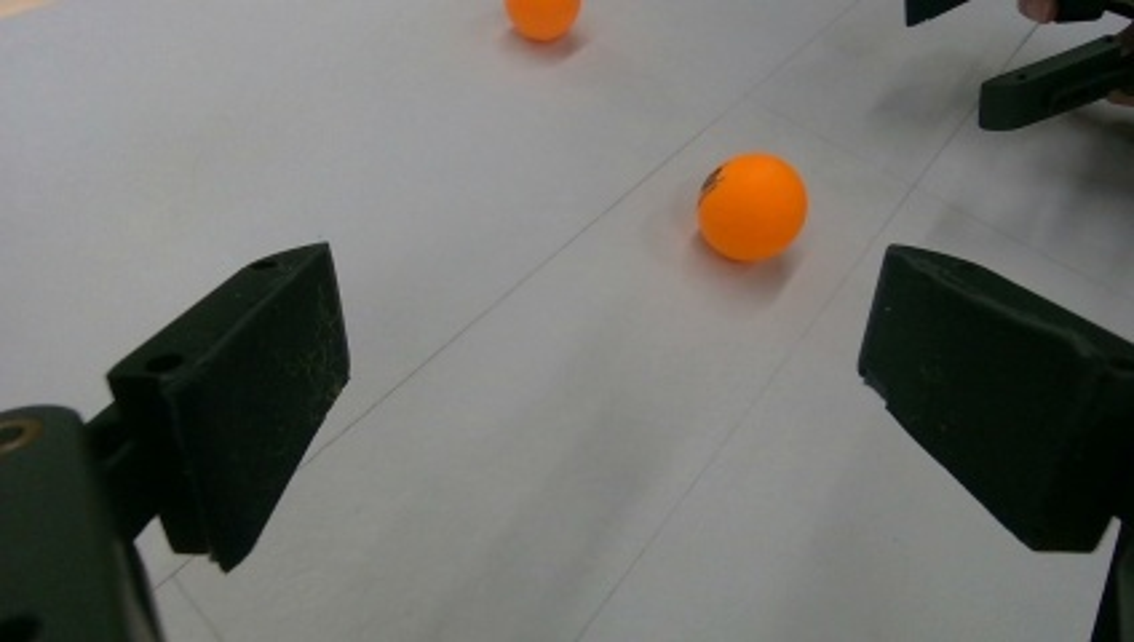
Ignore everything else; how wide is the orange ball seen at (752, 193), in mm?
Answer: Around 38 mm.
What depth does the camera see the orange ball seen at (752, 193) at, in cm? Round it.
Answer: Around 20 cm.
